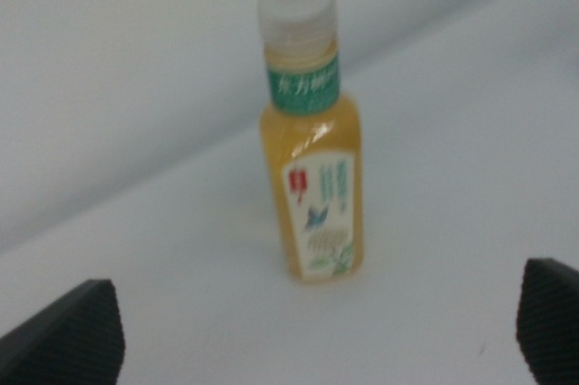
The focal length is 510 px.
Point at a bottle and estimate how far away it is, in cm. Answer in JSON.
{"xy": [309, 119], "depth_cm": 28.8}
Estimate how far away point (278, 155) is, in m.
0.30
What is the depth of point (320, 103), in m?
0.28
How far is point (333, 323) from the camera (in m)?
0.36
